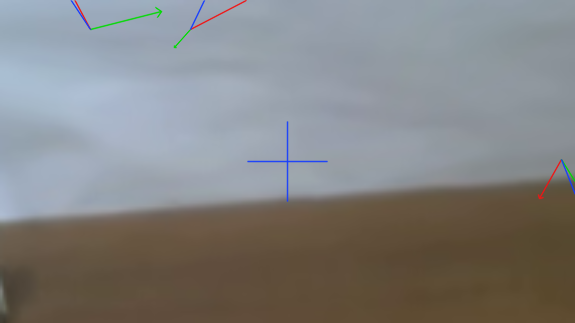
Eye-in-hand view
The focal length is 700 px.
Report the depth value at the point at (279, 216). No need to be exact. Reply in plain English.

The distance between the lens and the point at (279, 216) is 64 cm.

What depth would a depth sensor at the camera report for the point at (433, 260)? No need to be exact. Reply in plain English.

The depth of the point at (433, 260) is 55 cm.

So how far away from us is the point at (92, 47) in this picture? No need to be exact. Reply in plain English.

The point at (92, 47) appears at a camera distance of 60 cm.

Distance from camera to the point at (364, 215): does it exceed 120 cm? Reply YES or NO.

NO

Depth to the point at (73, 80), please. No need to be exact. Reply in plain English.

The picture puts the point at (73, 80) at a depth of 60 cm.

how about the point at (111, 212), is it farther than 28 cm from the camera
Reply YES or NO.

YES

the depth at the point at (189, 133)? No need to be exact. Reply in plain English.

The range from the camera to the point at (189, 133) is 63 cm.

